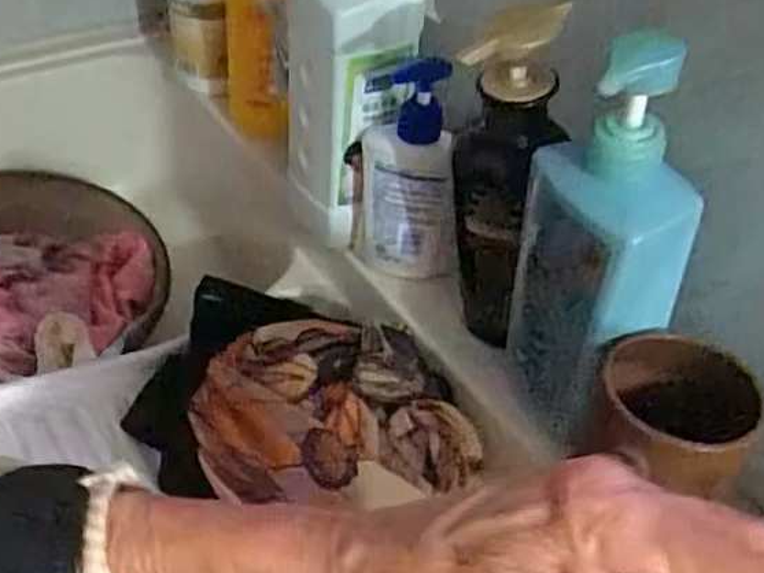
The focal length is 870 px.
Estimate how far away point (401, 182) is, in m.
0.59
